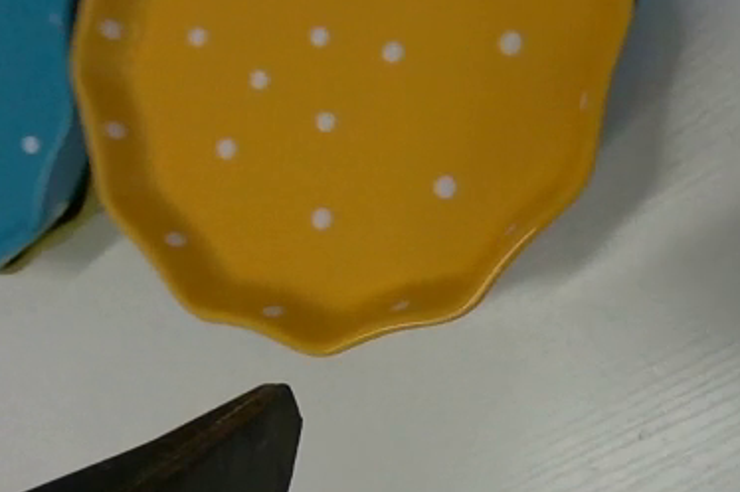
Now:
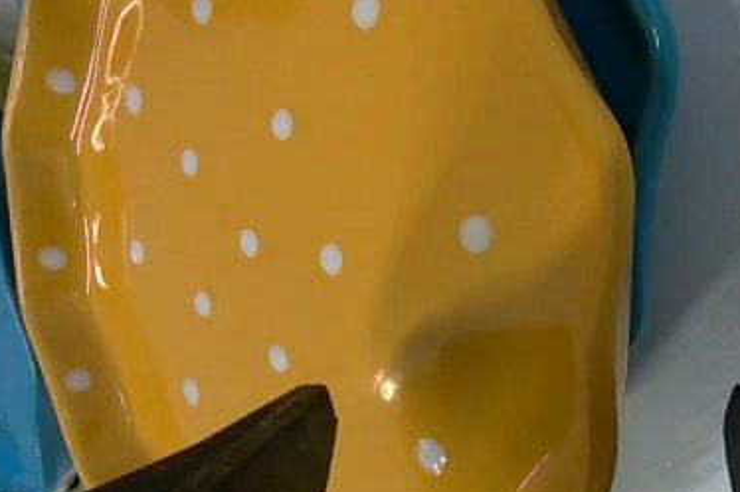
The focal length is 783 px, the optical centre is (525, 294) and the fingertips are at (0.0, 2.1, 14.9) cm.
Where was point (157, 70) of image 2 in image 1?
out of view
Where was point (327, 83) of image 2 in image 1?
out of view
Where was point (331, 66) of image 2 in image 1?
out of view
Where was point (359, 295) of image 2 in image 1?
[409, 87]
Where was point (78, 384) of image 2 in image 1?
[114, 133]
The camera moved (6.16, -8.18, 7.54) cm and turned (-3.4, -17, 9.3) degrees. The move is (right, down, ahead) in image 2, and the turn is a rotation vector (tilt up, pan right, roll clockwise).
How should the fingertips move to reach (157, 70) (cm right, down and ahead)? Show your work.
In image 1: out of view, so can't triangulate
Estimated depth ≈ 19.4 cm
Right of the camera = (x − centre x) × depth / focal length = (157 − 525) × 19.4 / 783 = -9.1 cm
Down from the camera = (y − centre y) × depth / focal length = (70 − 294) × 19.4 / 783 = -5.5 cm
From the fingertips = (right, down, depth) − fingertips = (-9.1, -5.5, 19.4) − (0.0, 2.1, 14.9) = (-9.1, -7.6, 4.5) cm
Would closing now pinch that exact spot? no
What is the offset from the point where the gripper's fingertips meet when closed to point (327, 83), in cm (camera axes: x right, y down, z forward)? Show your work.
In image 1: out of view, so can't triangulate
Estimated depth ≈ 16.2 cm
Right of the camera = (x − centre x) × depth / focal length = (327 − 525) × 16.2 / 783 = -4.1 cm
Down from the camera = (y − centre y) × depth / focal length = (83 − 294) × 16.2 / 783 = -4.4 cm
From the fingertips = (right, down, depth) − fingertips = (-4.1, -4.4, 16.2) − (0.0, 2.1, 14.9) = (-4.1, -6.5, 1.3) cm
Would closing now pinch that exact spot? no
